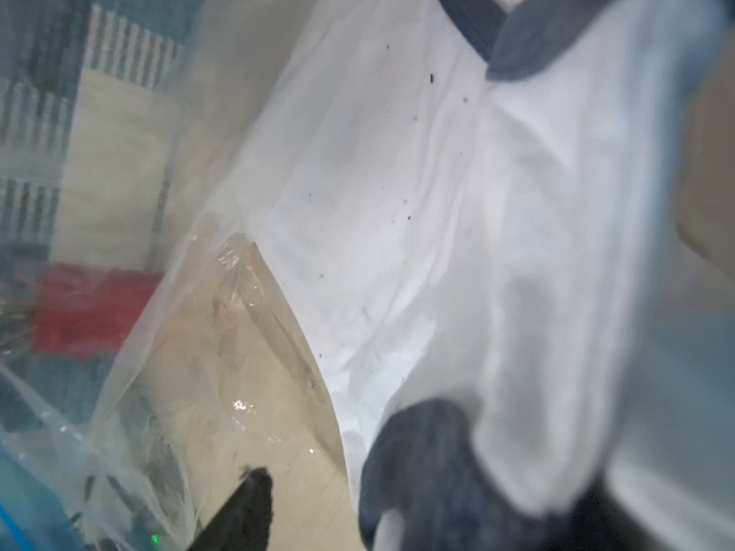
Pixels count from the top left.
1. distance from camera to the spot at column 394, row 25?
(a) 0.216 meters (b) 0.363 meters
(a) 0.216 meters
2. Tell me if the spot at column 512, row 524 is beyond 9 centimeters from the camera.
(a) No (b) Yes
(a) No
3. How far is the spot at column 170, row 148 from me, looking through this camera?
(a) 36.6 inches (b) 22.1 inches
(b) 22.1 inches
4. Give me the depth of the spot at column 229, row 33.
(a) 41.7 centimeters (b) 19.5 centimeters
(a) 41.7 centimeters
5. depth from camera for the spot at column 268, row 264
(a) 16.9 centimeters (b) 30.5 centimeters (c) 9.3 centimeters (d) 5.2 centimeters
(b) 30.5 centimeters
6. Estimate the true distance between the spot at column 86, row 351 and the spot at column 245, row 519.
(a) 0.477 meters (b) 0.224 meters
(a) 0.477 meters
